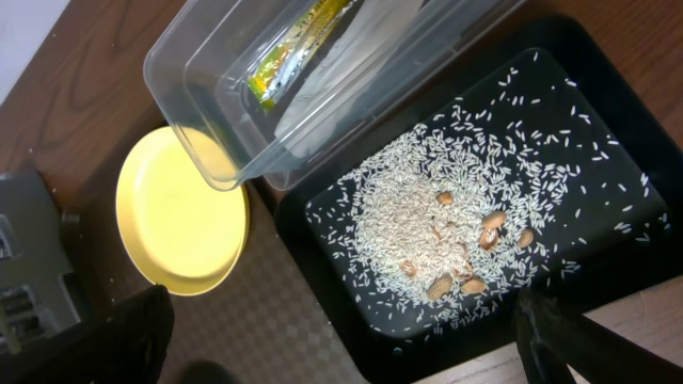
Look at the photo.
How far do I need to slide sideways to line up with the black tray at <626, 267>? It comes to 20.6 cm right.
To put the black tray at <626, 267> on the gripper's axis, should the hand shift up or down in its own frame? Move down.
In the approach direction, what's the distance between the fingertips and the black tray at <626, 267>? About 13.0 cm, forward only.
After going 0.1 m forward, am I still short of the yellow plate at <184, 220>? yes
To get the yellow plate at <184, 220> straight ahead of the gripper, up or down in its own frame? It's down.
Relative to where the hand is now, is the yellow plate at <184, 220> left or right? I'm going with left.
